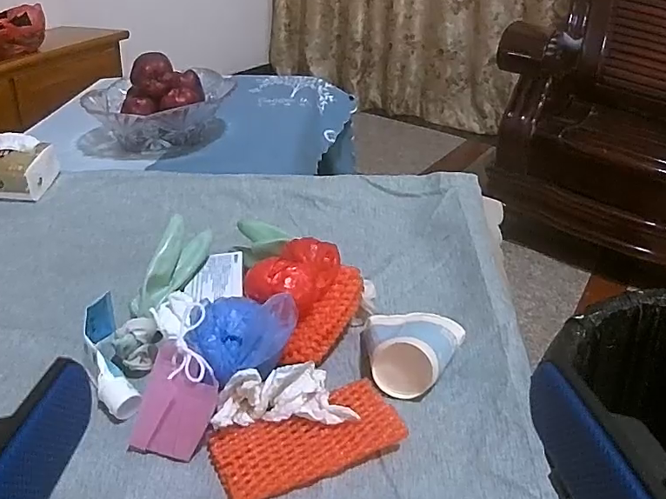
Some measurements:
Which of the tipped paper cup or the crumpled tissue would a right-to-left scan of the image pass over second?
The crumpled tissue
Would a person facing the camera see the tipped paper cup to the right of the crumpled tissue?
No
